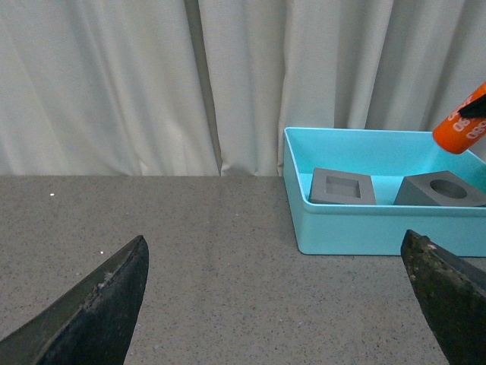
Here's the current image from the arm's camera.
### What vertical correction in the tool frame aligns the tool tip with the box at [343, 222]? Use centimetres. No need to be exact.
down 17

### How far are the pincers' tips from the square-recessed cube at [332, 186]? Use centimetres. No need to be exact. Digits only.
39

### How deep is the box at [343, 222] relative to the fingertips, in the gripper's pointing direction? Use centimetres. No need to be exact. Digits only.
25

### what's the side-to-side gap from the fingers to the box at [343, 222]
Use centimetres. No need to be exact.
right 12

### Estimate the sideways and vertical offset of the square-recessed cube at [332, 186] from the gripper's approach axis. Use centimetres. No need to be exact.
right 13 / down 17

